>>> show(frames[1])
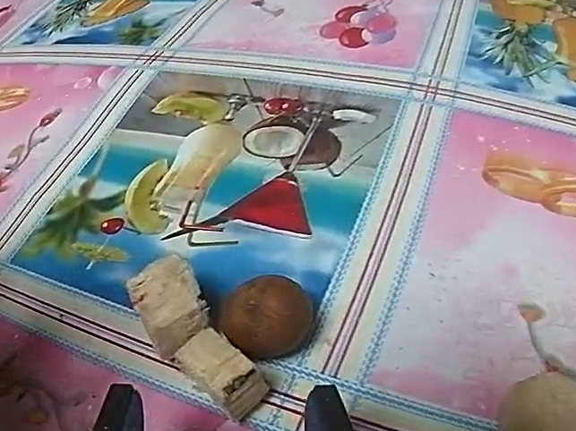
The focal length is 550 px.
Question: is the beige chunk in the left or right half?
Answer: left

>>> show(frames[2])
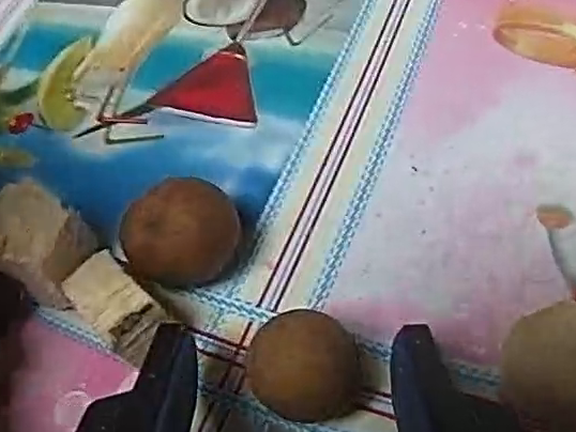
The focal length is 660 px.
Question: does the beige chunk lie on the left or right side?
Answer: right

